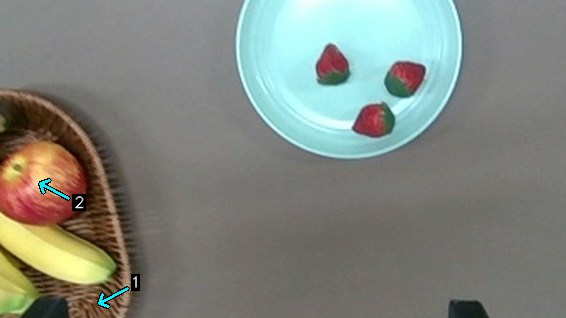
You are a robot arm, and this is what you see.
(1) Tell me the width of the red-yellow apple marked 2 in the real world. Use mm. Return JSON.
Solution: {"value_mm": 73}
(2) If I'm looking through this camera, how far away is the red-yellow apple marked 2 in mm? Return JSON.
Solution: {"value_mm": 554}
